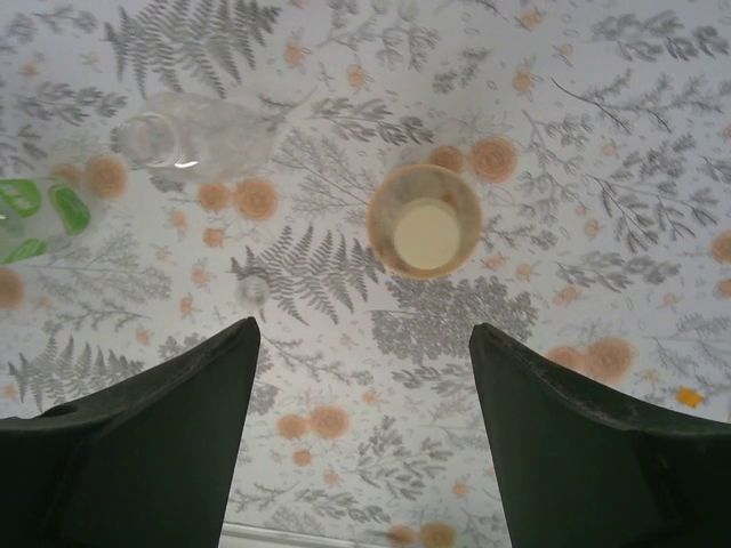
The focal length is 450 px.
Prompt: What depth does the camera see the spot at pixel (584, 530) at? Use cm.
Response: 7 centimeters

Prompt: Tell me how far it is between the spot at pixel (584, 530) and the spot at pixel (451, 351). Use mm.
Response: 367 millimeters

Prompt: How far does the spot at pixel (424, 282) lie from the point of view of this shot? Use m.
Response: 0.42 meters

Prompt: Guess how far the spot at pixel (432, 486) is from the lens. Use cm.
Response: 48 centimeters

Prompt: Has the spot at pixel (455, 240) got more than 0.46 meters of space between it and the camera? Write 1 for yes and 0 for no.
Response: 0

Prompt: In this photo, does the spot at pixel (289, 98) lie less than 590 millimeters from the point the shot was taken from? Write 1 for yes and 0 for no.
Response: 1

